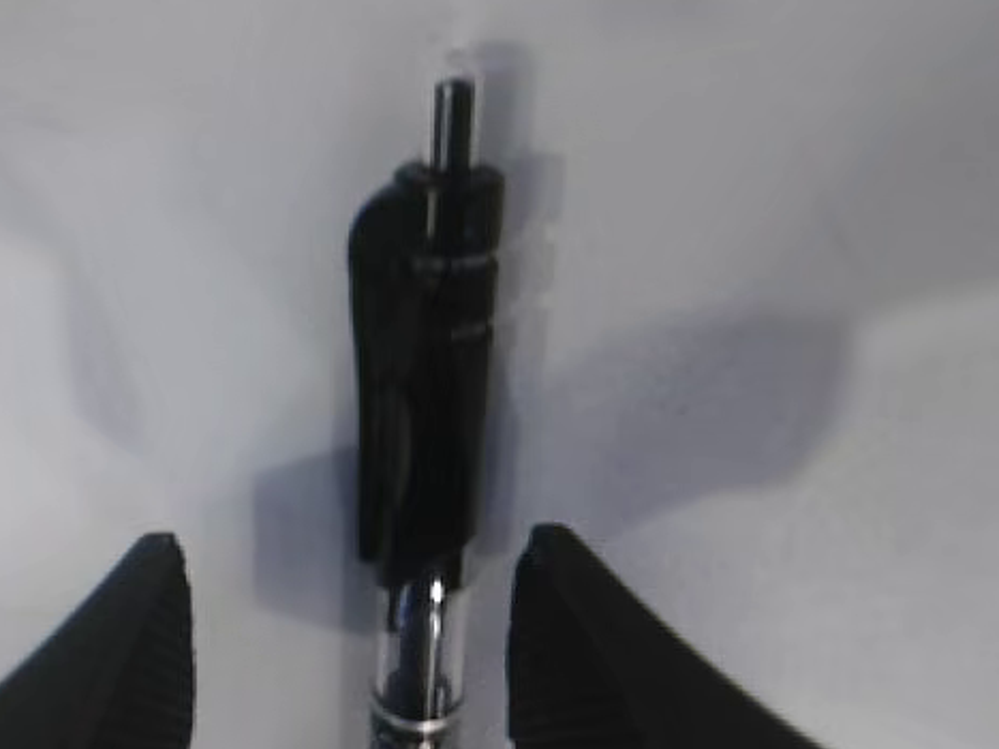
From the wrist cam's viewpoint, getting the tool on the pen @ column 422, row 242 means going up.
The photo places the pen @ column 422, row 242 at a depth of 10 centimeters.
